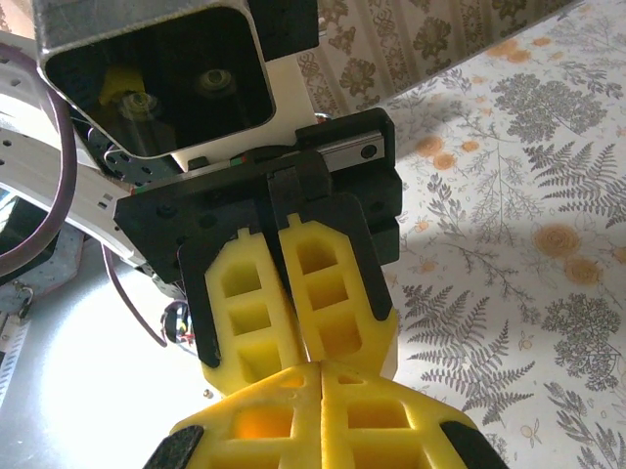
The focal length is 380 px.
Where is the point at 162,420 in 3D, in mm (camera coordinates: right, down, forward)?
(-189, 230, 467)

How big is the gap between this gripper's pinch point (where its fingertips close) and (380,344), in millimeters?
18

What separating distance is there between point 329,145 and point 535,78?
525mm

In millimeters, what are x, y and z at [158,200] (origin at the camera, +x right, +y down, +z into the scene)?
(-51, -11, 123)

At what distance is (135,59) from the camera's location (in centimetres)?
8.1

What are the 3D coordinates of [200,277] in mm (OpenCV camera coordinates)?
(-34, 13, 112)

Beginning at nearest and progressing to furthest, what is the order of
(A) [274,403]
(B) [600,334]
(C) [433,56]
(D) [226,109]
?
1. (A) [274,403]
2. (D) [226,109]
3. (B) [600,334]
4. (C) [433,56]

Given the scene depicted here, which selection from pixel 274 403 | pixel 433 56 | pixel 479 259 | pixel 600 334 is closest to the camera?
pixel 274 403

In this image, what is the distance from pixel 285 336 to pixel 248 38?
0.240ft

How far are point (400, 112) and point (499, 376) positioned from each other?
418mm

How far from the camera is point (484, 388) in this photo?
34.0cm

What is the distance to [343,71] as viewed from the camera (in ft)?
2.200

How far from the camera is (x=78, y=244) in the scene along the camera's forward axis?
2.526 ft

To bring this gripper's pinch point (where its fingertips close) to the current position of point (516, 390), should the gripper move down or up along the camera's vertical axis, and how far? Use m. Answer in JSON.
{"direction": "down", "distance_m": 0.100}

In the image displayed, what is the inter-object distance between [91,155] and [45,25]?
0.598 ft

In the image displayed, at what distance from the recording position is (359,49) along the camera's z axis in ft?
2.125

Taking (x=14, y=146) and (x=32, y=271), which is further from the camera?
(x=32, y=271)

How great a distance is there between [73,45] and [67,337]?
71.1 cm

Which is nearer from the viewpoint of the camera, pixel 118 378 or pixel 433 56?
pixel 118 378

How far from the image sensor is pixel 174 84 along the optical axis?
0.091 metres

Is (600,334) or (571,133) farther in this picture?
(571,133)

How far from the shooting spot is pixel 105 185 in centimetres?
37.2

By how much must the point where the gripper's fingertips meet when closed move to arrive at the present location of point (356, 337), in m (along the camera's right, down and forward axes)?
(0.010, -0.007, 0.013)

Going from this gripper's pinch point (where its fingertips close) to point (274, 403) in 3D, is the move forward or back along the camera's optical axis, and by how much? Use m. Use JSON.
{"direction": "back", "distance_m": 0.023}

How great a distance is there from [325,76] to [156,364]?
1.759ft

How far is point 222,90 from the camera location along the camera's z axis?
9.8 cm

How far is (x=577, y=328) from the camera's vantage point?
336 mm
